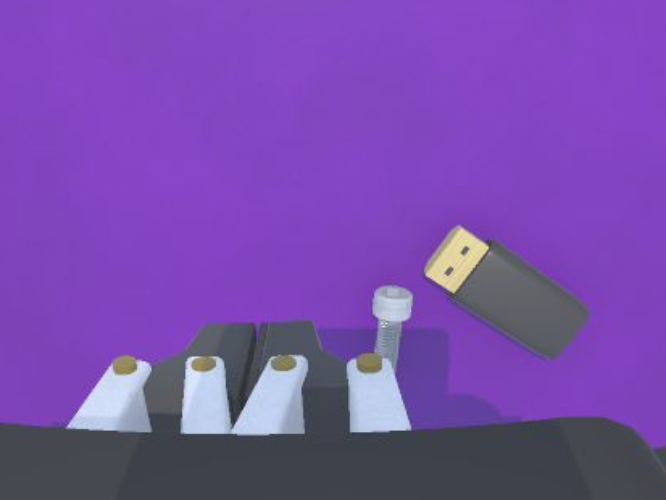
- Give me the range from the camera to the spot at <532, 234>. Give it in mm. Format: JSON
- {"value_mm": 153}
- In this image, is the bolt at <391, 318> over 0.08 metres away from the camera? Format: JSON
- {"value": true}
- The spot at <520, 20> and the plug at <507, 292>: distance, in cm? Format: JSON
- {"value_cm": 6.5}
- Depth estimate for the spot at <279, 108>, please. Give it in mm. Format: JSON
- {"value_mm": 142}
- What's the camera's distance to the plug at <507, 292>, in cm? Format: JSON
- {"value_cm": 15.0}
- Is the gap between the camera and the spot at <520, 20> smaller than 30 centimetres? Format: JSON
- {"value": true}
